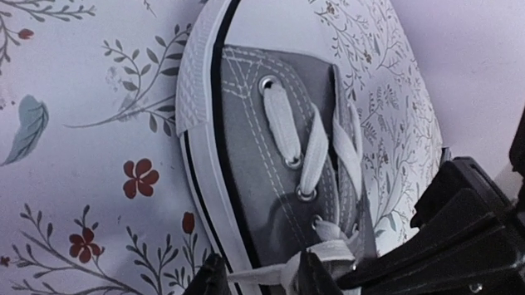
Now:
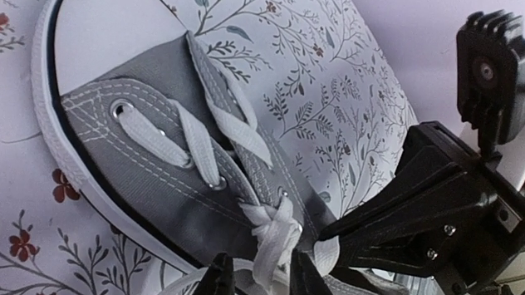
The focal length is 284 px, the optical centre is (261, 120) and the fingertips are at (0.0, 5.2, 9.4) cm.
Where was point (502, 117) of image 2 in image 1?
out of view
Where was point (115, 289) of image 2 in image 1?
[181, 291]
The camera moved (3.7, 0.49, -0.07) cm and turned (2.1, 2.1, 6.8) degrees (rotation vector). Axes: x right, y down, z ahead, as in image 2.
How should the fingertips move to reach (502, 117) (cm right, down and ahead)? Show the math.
Same point in image 1: out of view, so can't triangulate
Estimated depth ≈ 8.7 cm
Right of the camera ≈ 9.8 cm
Down from the camera ≈ -0.1 cm
Offset = (right, down, depth) - fingertips = (9.8, -0.1, 8.7) - (0.0, 5.2, 9.4) = (9.8, -5.3, -0.7) cm
Between the fingers? no
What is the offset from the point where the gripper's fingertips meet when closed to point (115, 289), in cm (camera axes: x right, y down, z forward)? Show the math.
Same point in image 1: (181, 291)
Lens distortion: too large to triangulate
Estimated depth ≈ 10.1 cm
Right of the camera ≈ -6.6 cm
Down from the camera ≈ 7.6 cm
Offset = (right, down, depth) - fingertips = (-6.6, 7.6, 10.1) - (0.0, 5.2, 9.4) = (-6.6, 2.4, 0.7) cm
Between the fingers? no
